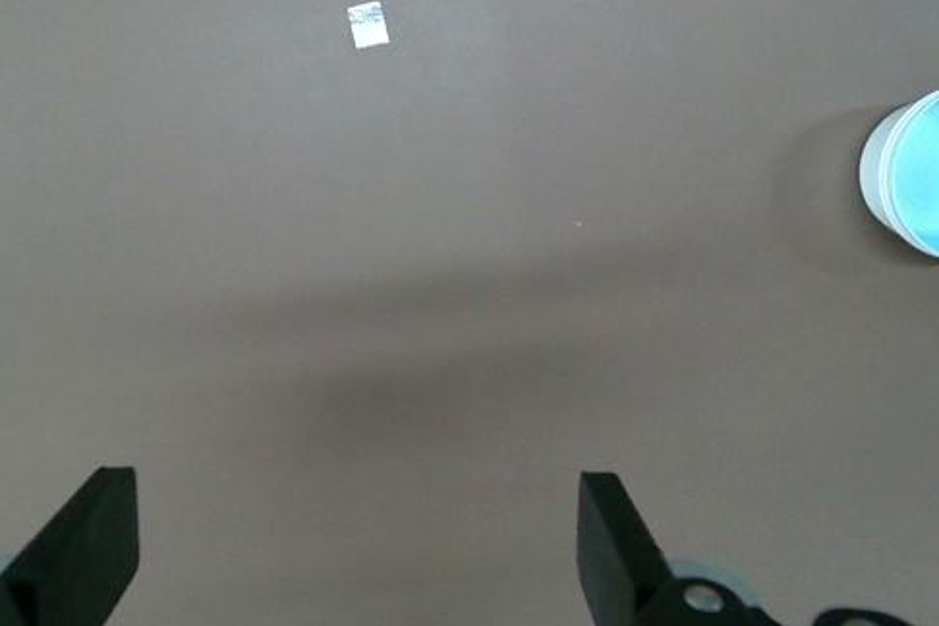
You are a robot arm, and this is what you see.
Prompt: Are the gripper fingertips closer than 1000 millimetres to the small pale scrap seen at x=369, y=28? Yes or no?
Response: yes

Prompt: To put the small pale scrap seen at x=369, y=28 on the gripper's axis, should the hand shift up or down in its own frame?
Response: up

